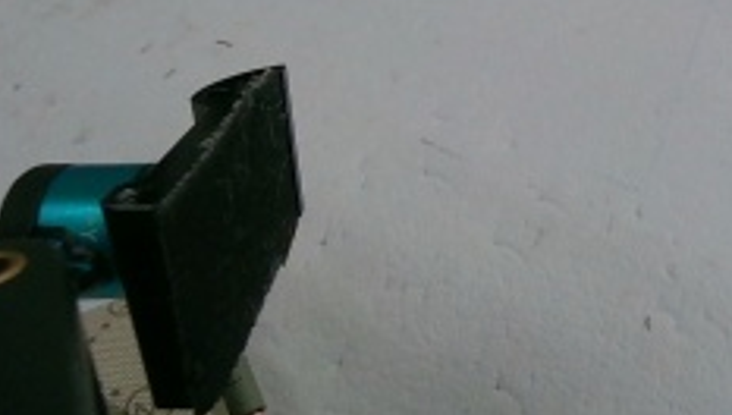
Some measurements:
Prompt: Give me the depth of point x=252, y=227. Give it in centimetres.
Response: 9.9

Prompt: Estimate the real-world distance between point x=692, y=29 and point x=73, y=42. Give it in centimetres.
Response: 21.0

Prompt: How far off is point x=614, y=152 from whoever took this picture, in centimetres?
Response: 19.7

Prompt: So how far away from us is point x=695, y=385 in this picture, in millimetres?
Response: 158

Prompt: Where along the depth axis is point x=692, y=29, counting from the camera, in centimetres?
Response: 22.4

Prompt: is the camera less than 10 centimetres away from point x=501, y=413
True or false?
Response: False.

